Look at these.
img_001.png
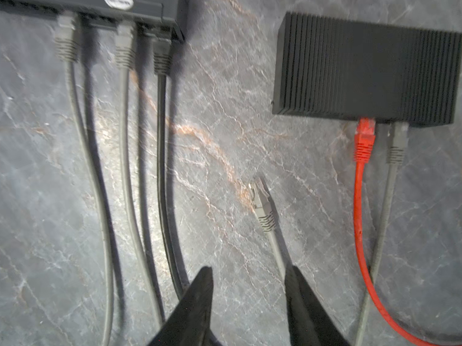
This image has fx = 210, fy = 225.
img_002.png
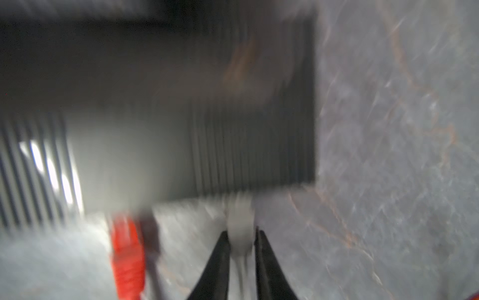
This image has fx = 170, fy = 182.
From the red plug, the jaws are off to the right as seen in the photo.
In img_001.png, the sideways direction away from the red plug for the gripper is left.
